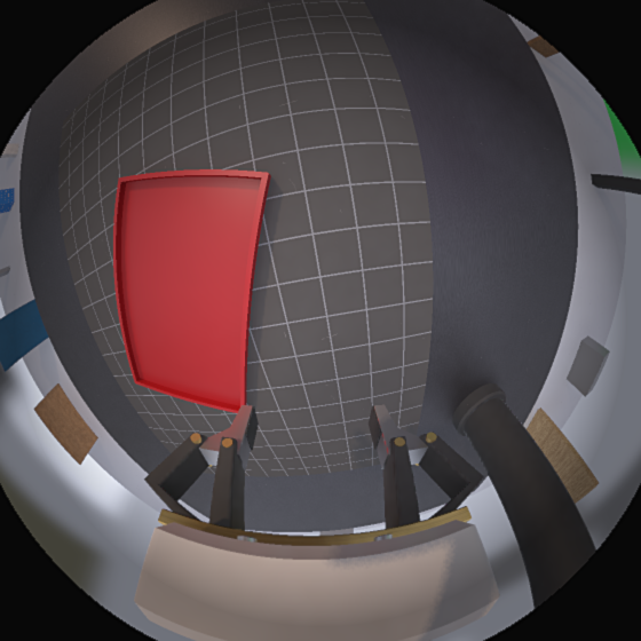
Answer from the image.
### how far away is the spot at (252, 512) from the tray at (188, 279)
A rough figure will do.
0.56 m.

### When you look at this photo, can you tell me which of the two, the spot at (378, 356) or the spot at (453, 458), is positioned farther away from the camera that took it?
The spot at (378, 356).

### The spot at (252, 512) or the spot at (220, 282): which one is nearer the camera?
The spot at (220, 282).

### How far does the tray at (188, 279) lie from the point of view of this shot? A rough figure will do.
0.17 m.

### Depth-wise, the spot at (491, 281) or the spot at (175, 243): which comes first?
The spot at (175, 243).

